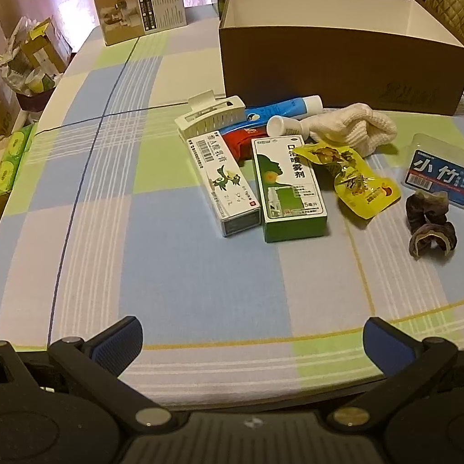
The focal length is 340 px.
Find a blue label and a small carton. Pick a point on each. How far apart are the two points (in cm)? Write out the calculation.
Blue label: pixel (430, 173), depth: about 31.5 cm
Small carton: pixel (293, 208), depth: about 29.8 cm
Gap in the image plane: about 15.4 cm
Depth gap = 31.5 - 29.8 = 1.7 cm
Straight-line distance = sqrt(gap in the image plane^2 + depth gap^2) = sqrt(15.4^2 + 1.7^2) = 15.5 cm
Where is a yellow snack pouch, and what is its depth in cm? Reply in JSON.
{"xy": [364, 191], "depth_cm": 33.4}
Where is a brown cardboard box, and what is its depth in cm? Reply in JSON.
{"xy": [344, 43], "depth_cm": 34.7}
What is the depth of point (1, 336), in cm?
26.3
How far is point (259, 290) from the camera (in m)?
0.288
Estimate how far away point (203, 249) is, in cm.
31.3
